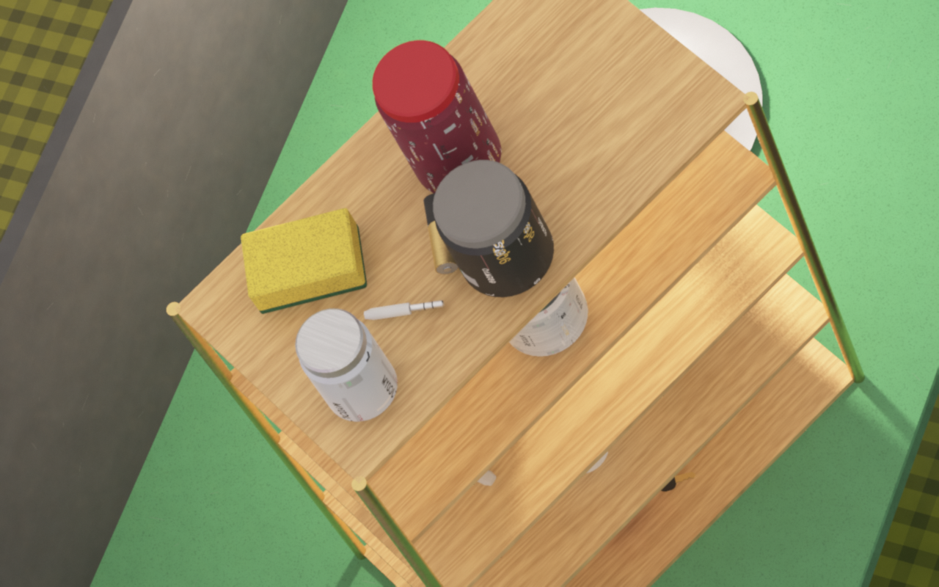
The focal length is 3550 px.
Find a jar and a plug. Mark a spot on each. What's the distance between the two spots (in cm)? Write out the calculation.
Jar: pixel (432, 111), depth: about 296.6 cm
Plug: pixel (400, 310), depth: about 305.2 cm
Gap across the image: about 16.9 cm
Depth gap = 305.2 - 296.6 = 8.6 cm
Distance = sqrt(gap across the image^2 + depth gap^2) = sqrt(16.9^2 + 8.6^2) = 19.0 cm
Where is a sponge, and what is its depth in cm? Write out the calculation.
Pixel: (304, 260)
Edges: (245, 275), (361, 246)
Span in the image = sqrt((361 - 245)^2 + (275 - 246)^2) = 120 px
Real span: about 10.3 cm
Distance from the camera = focal length * real span / span in the image = 3550 * 10.3 / 120 = 304.7 cm
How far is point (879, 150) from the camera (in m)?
3.69
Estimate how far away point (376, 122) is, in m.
3.15
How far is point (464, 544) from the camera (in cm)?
328.0
